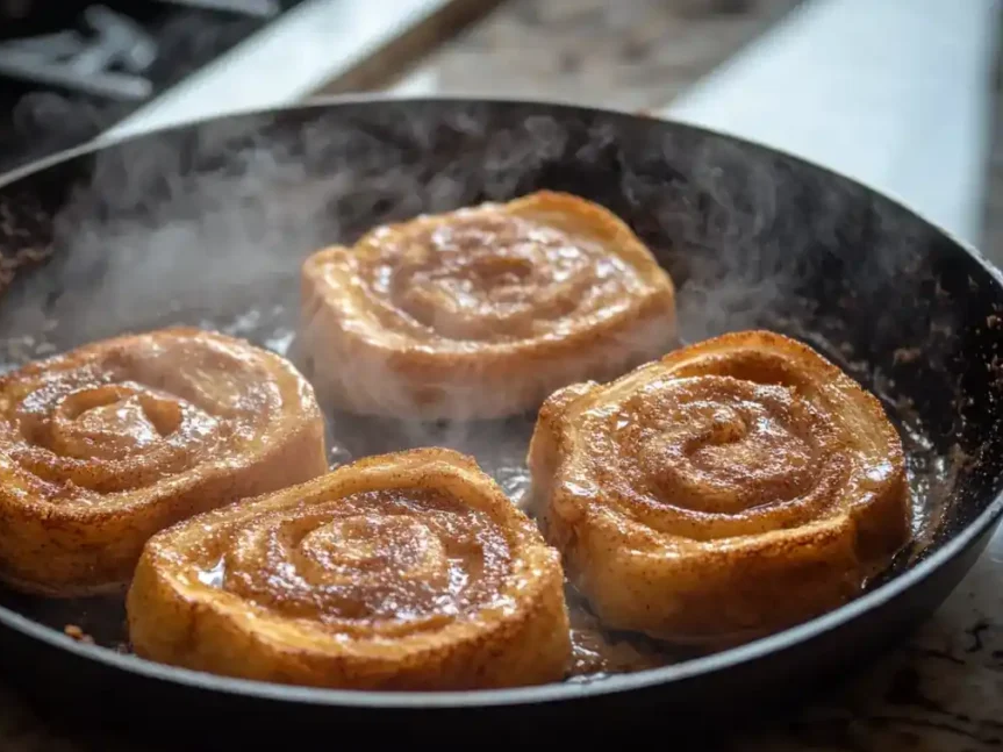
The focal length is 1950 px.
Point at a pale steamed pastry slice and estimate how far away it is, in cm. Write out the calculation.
Pixel: (359, 585)
Opposite edges: (130, 588), (559, 581)
Span in pixels = sqrt((559 - 130)^2 + (588 - 581)^2) = 429 px
True span ≈ 9.5 cm
Distance = focal length * true span / span in pixels = 1950 * 9.5 / 429 = 43.2 cm
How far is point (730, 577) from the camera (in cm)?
43.9
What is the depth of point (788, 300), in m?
0.58
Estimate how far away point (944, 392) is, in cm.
52.3
